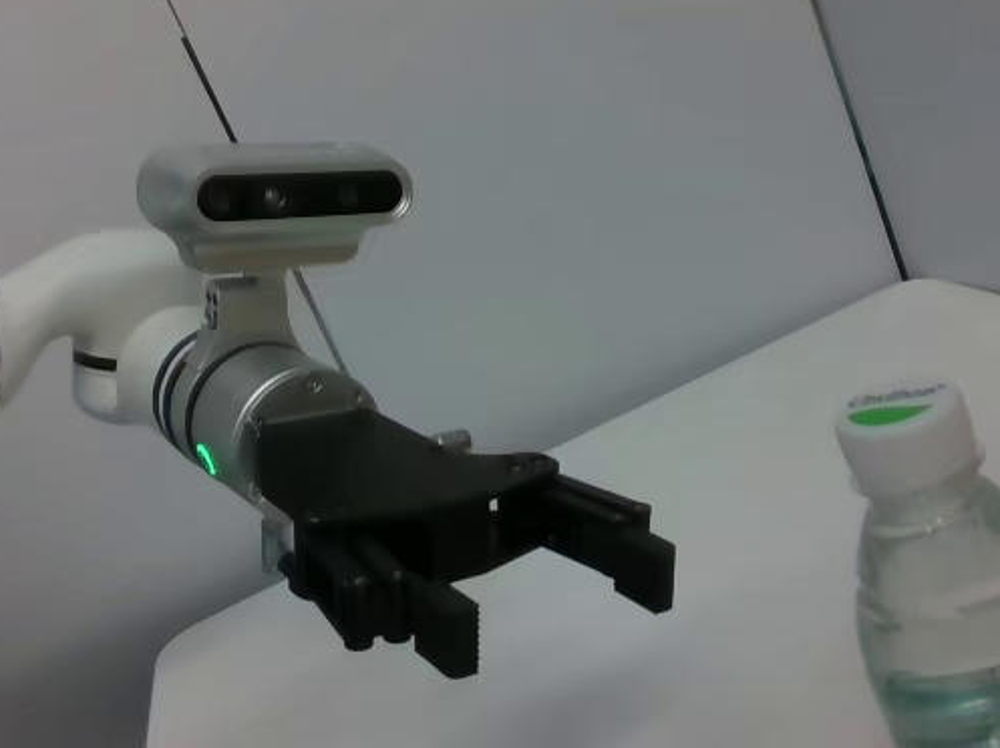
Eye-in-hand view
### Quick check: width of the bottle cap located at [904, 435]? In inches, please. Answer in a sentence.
The bottle cap located at [904, 435] measures 1.2 in across.

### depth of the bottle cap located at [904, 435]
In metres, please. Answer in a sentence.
In this image, the depth of the bottle cap located at [904, 435] is roughly 0.301 m.

